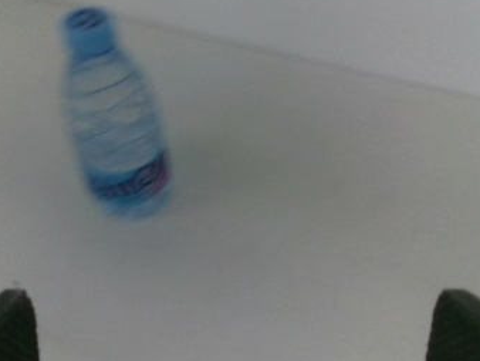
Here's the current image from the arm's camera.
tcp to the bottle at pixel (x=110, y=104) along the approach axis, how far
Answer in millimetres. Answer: 298
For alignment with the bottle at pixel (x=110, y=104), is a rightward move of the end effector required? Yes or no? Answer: no
